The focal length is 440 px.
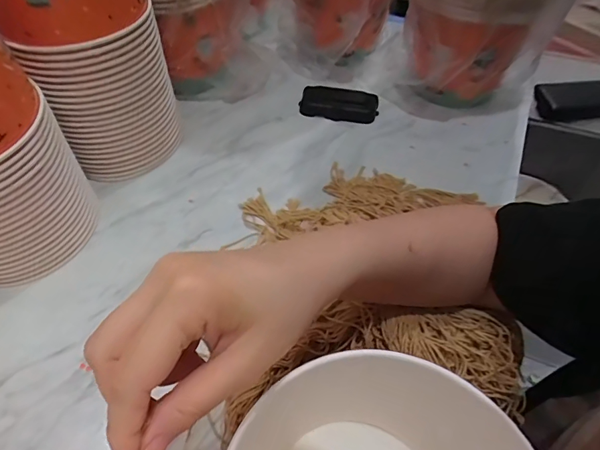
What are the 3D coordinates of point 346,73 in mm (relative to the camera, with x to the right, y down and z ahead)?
(72, -237, 690)

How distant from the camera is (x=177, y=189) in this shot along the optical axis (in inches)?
20.96

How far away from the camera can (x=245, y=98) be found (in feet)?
2.168

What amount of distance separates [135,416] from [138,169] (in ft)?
1.340

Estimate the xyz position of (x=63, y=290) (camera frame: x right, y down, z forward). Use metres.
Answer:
(-0.246, 0.069, 0.445)

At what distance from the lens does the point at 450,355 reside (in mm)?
354

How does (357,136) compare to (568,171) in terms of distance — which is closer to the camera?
(357,136)

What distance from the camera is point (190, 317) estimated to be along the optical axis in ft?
0.622

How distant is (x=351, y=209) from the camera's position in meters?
0.489

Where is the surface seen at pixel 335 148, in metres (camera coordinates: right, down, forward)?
(0.045, -0.099, 0.574)

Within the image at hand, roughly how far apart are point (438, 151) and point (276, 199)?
8.86 inches

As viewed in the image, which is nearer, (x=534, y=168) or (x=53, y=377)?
(x=53, y=377)

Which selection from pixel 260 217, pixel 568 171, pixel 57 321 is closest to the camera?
pixel 57 321

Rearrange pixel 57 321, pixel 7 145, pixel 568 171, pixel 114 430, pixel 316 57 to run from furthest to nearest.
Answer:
pixel 568 171 > pixel 316 57 > pixel 57 321 > pixel 7 145 > pixel 114 430

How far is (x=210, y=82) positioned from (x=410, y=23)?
0.933 feet

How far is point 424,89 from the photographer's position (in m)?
0.623

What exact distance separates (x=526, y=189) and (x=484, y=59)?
1.073 ft

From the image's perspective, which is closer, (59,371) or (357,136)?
(59,371)

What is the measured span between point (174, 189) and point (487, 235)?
357 millimetres

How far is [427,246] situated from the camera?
31.5 cm

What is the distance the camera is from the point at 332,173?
551 mm

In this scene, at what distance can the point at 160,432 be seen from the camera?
0.648 feet

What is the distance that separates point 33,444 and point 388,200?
0.402m
